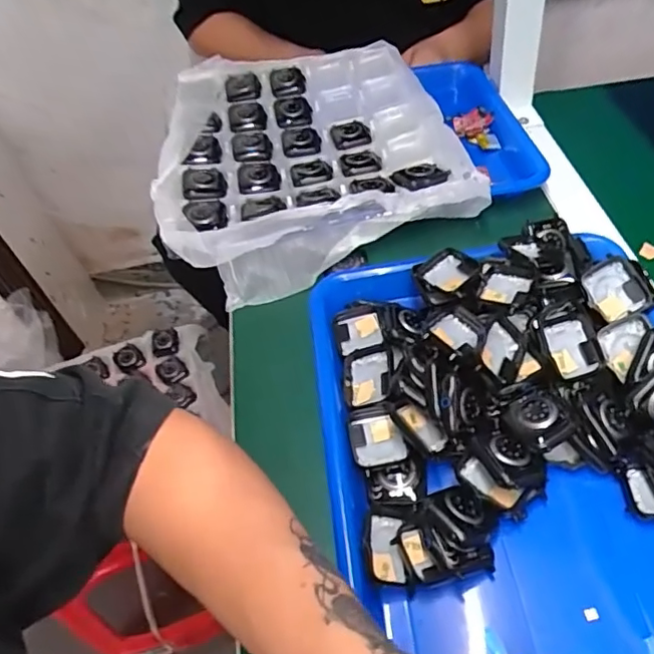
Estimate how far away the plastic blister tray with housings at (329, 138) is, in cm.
58.6
